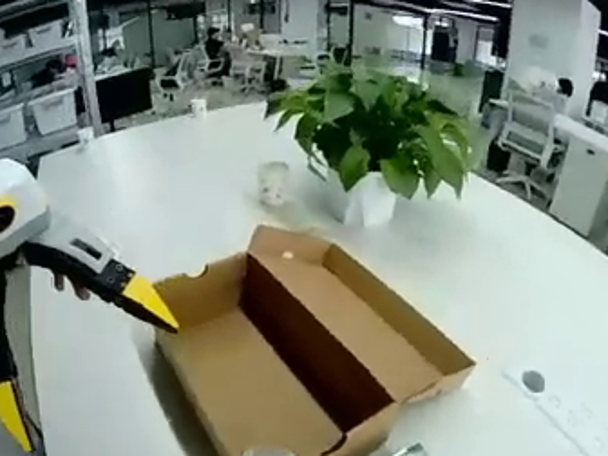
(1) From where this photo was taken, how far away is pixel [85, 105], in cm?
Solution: 204
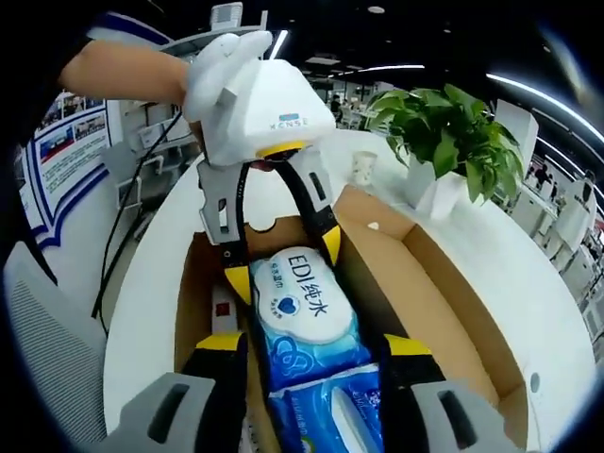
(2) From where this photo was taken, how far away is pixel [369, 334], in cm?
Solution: 16
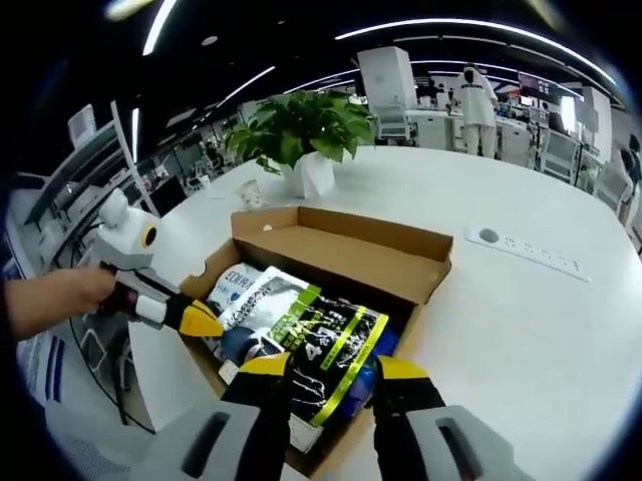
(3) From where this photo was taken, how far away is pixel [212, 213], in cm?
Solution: 72
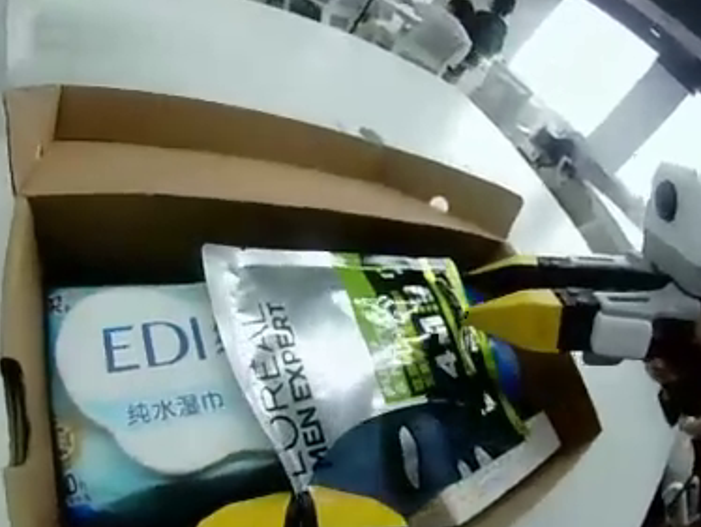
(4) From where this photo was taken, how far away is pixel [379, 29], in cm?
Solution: 309
